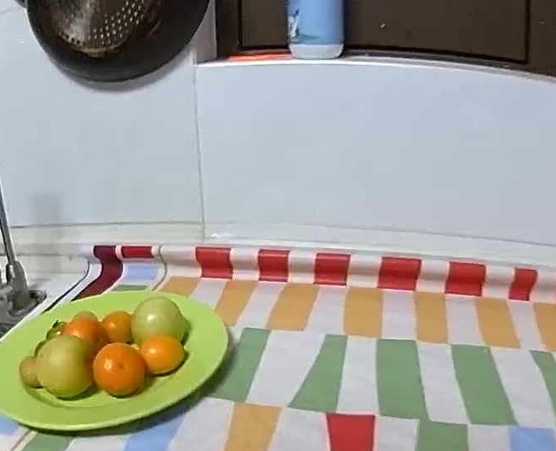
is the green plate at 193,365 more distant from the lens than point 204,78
No

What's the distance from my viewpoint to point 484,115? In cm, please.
51.0 cm.

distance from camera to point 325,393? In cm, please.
Somewhere near 38.4 cm.

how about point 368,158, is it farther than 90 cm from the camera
No

